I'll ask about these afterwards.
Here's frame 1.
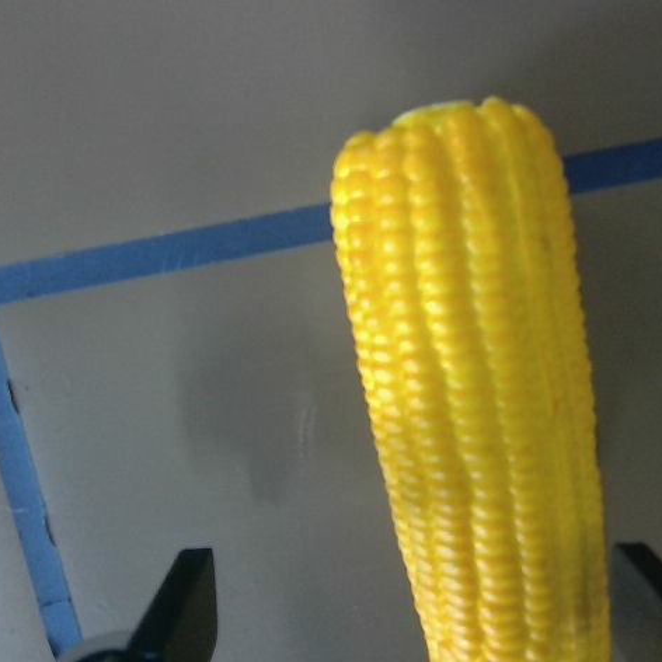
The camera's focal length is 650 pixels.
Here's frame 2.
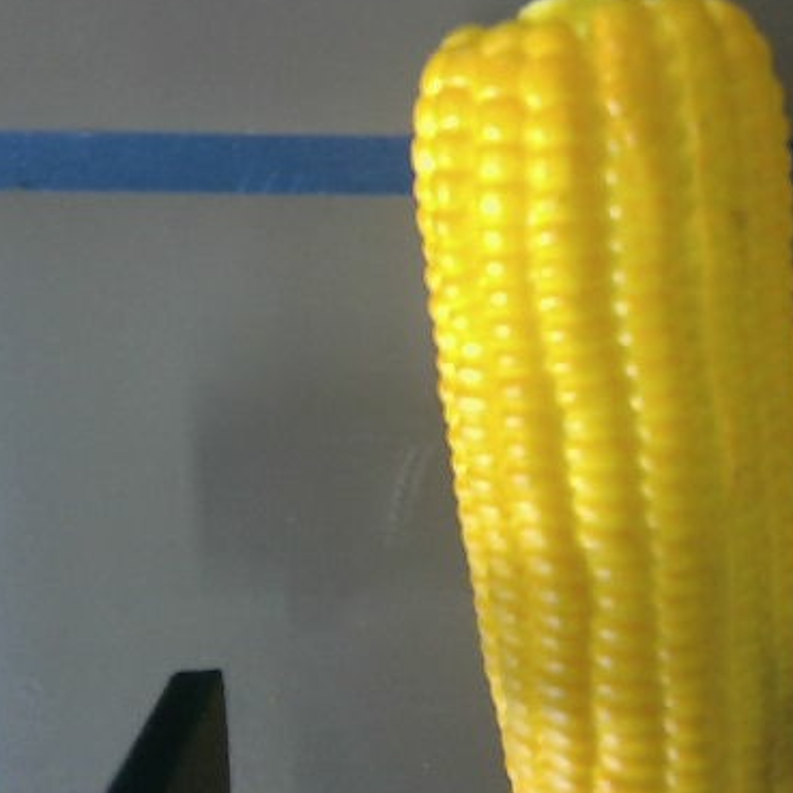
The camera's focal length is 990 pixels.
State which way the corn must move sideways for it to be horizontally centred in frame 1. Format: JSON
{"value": "left"}
